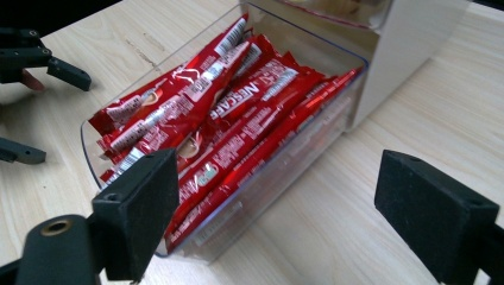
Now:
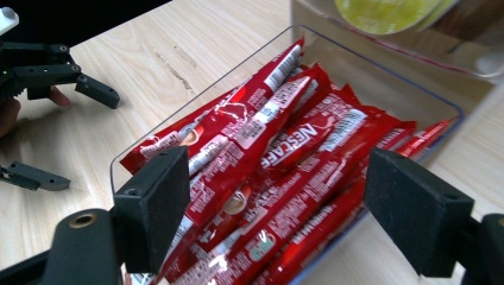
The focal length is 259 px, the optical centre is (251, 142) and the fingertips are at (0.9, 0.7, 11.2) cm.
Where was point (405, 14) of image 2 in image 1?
out of view
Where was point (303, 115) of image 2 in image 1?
[248, 77]
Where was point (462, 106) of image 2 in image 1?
[367, 58]
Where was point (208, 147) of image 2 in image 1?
[166, 105]
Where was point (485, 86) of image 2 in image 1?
[375, 37]
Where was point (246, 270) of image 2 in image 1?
[194, 192]
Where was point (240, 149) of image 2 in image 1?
[191, 101]
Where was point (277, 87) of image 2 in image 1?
[225, 53]
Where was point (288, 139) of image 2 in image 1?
[234, 95]
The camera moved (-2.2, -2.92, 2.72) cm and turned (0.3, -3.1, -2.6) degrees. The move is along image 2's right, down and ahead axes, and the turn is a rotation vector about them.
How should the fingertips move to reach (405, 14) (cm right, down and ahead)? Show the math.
In image 1: out of view, so can't triangulate
Depth by eye ≈ 11.3 cm
Right of the camera = (x - centre x) × depth / focal length = (405 - 251) × 11.3 / 259 = 6.7 cm
Down from the camera = (y - centre y) × depth / focal length = (14 - 142) × 11.3 / 259 = -5.6 cm
Offset = (right, down, depth) - fingertips = (6.7, -5.6, 11.3) - (0.9, 0.7, 11.2) = (5.8, -6.3, 0.1) cm
Between the fingers? no
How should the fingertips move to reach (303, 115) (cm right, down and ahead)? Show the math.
In image 1: (248, 77)
Lens distortion: small
With the camera's turn undone = (248, 77) rotated by (-0.3, 3.1, 2.6) degrees = (265, 79)
Parallax in x = 265 - 303 = -38 px
Pixels from centre = 265 - 251 = 14 px
Depth = (focal length × move right - pixels from centre × move ahead) / parallax = (259 × (-2.2) - 14 × 2.72) / (-38) = (-569.8 - 38.08) / (-38) = -607.88 / (-38) = 16.0 cm
Right of the camera = (x - centre x) × depth / focal length = (303 - 251) × 16.0 / 259 = 3.2 cm
Down from the camera = (y - centre y) × depth / focal length = (115 - 142) × 16.0 / 259 = -1.7 cm
Offset = (right, down, depth) - fingertips = (3.2, -1.7, 16.0) - (0.9, 0.7, 11.2) = (2.3, -2.4, 4.8) cm
Between the fingers? no
